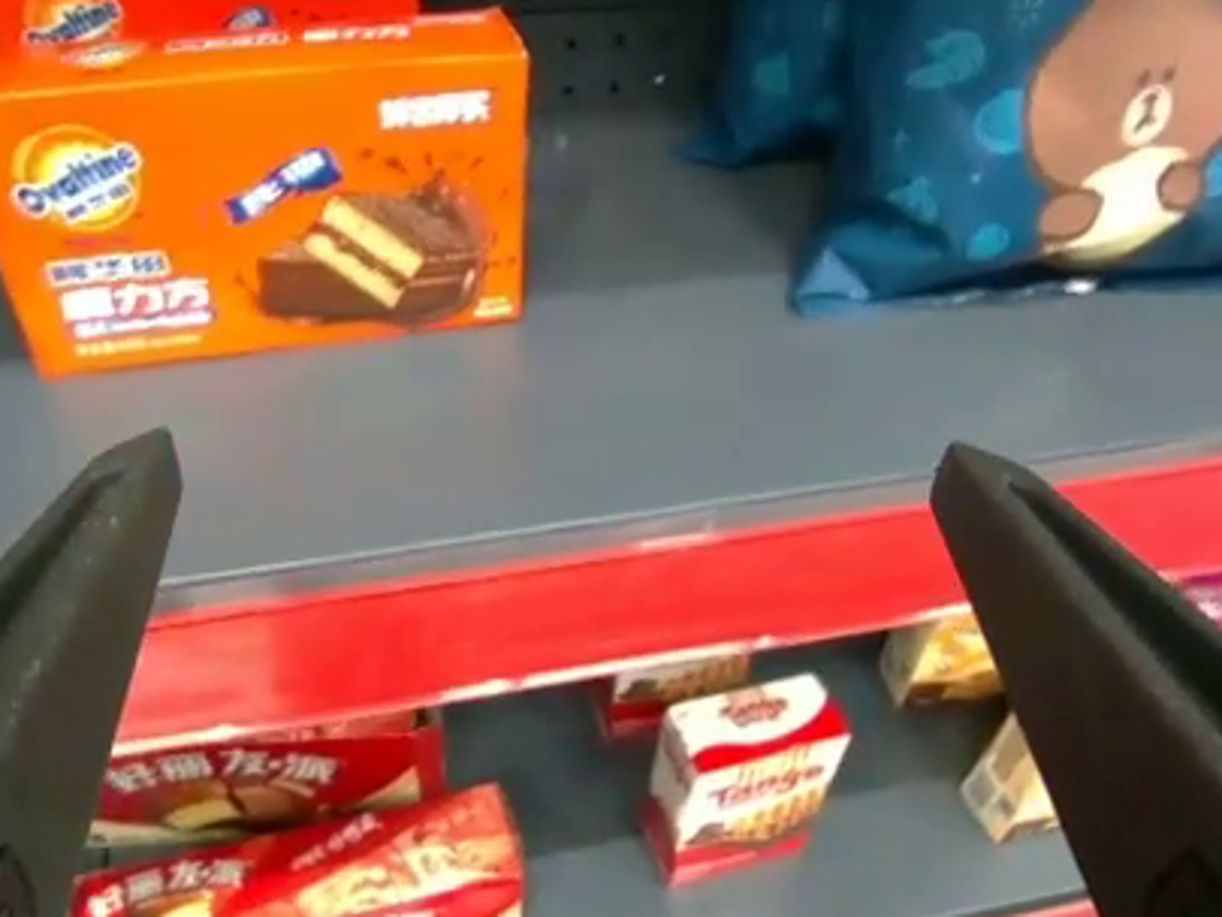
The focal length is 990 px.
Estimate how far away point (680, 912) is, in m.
0.593
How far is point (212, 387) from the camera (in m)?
0.343
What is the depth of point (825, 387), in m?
0.348
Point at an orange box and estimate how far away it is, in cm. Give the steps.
Location: (242, 182)
Edge pixels: (229, 36), (254, 349)
Size in pixels = √((254 − 229)² + (349 − 36)²) = 314 px
Actual size ≈ 10.3 cm
Depth = focal length × actual size ÷ size in pixels = 990 × 10.3 ÷ 314 = 32.5 cm
